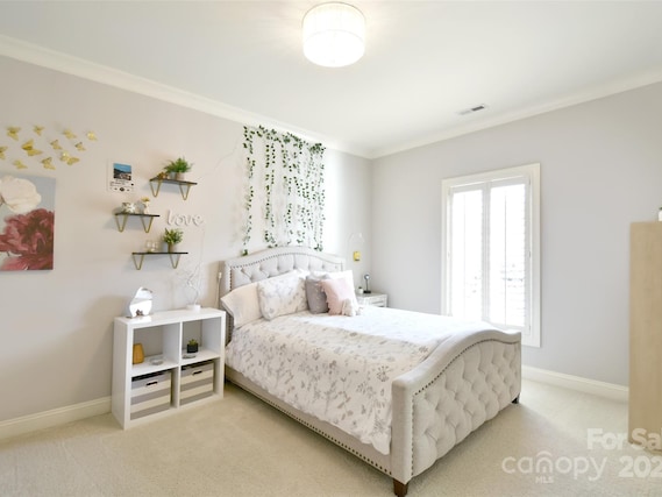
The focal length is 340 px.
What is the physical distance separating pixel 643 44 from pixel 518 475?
3.00 m

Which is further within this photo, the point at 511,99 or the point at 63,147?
the point at 511,99

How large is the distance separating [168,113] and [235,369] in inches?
94.3

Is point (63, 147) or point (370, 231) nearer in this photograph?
point (63, 147)

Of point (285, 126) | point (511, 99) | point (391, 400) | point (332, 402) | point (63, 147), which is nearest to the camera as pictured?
point (391, 400)

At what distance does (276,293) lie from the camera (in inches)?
130

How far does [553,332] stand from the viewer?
331cm

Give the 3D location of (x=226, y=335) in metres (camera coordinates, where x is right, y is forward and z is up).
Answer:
(-1.02, 3.36, -0.85)

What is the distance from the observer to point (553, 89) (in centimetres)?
304

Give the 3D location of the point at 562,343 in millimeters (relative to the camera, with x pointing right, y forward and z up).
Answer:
(2208, 3249, -910)

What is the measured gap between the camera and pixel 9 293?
2.43m

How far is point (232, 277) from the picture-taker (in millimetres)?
3424

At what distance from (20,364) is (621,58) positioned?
4.95 metres

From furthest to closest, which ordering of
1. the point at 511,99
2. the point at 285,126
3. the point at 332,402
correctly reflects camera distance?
the point at 285,126
the point at 511,99
the point at 332,402

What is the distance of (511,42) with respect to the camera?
2.37m

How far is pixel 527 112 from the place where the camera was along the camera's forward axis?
3.46 m

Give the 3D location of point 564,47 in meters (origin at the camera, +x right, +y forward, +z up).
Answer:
(1.66, 2.42, 1.43)

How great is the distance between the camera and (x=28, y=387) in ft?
8.18

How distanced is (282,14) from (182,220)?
76.1 inches

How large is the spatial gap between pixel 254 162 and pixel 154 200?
1.10m

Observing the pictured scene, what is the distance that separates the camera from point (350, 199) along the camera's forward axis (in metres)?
4.74

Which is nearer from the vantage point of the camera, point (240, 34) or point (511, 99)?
point (240, 34)

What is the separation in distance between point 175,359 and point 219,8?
8.37 feet
